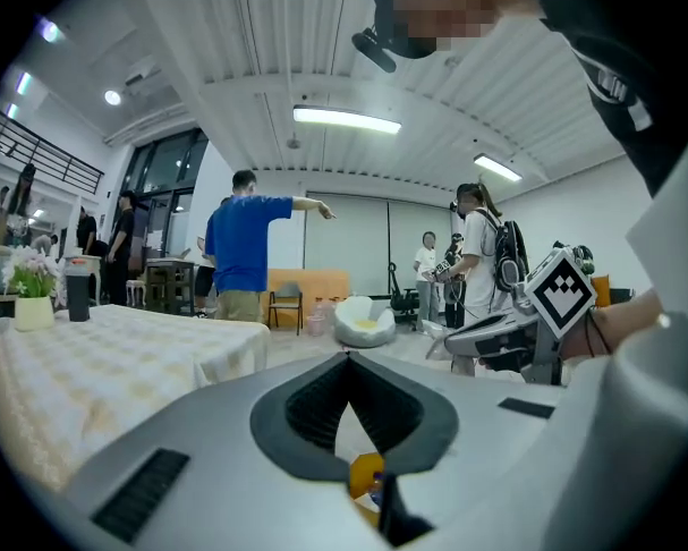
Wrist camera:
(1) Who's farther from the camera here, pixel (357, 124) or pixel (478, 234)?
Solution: Pixel (357, 124)
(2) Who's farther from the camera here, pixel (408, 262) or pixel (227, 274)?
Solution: Pixel (408, 262)
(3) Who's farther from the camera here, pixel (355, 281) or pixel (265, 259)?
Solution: Pixel (355, 281)
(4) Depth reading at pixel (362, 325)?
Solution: 2.14 m
